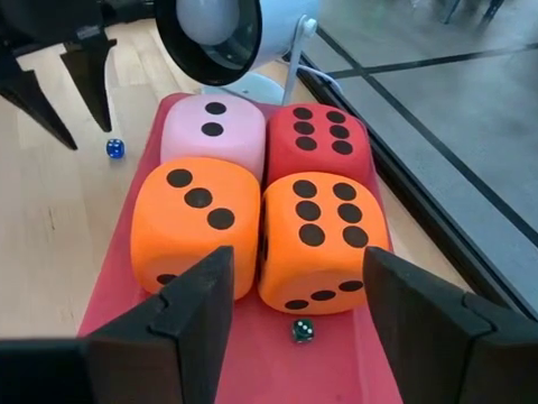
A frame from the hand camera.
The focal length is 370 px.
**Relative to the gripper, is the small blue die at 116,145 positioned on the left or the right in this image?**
left

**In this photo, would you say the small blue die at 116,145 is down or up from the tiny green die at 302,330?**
up

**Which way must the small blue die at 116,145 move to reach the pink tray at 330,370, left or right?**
right

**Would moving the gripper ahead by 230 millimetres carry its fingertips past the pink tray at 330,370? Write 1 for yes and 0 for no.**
1

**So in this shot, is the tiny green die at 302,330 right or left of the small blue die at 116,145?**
right

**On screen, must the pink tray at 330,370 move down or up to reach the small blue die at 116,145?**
up

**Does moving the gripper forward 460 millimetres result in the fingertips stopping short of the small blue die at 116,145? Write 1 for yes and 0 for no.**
0

